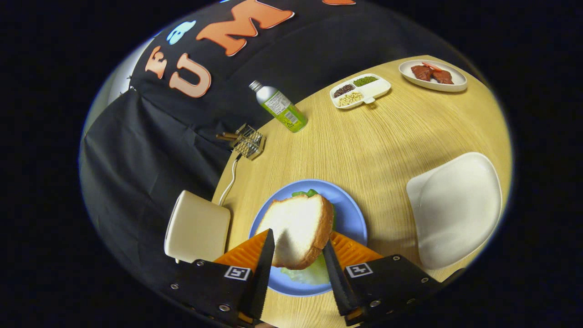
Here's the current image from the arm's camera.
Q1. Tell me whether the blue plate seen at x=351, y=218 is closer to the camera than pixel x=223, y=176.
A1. yes

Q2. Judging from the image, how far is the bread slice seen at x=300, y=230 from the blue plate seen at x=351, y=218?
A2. 6.7 cm

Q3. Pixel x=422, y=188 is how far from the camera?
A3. 12.1 cm

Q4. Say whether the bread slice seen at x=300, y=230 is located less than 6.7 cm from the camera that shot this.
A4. no

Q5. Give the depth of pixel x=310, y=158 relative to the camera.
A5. 30.2 cm

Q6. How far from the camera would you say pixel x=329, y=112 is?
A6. 35.2 cm

